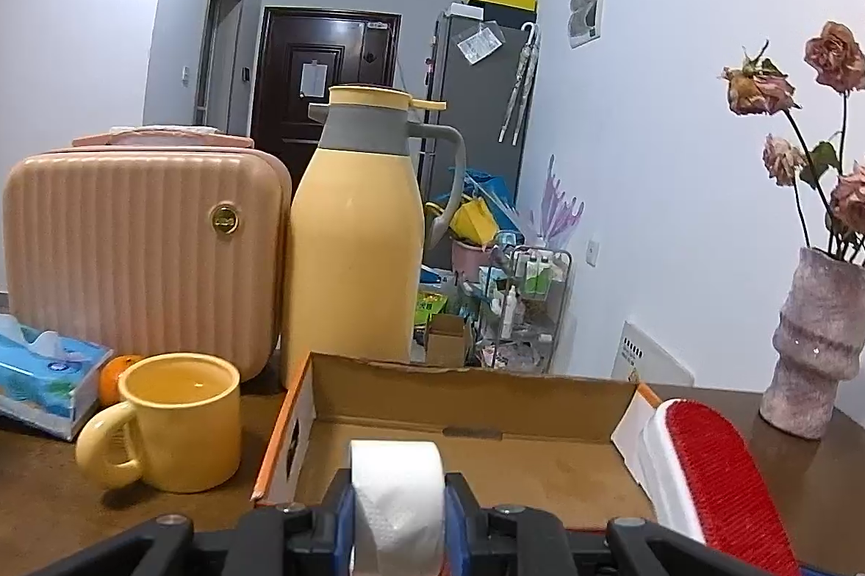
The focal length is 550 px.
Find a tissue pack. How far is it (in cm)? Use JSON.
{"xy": [26, 374], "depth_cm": 38.9}
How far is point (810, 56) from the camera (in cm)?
37.8
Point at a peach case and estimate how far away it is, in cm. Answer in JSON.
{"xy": [140, 256], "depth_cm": 47.7}
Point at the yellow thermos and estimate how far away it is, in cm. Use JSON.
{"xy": [357, 234], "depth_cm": 49.7}
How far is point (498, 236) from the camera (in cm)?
239.0
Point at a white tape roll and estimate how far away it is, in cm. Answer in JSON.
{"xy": [397, 506], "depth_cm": 13.4}
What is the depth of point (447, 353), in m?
2.266
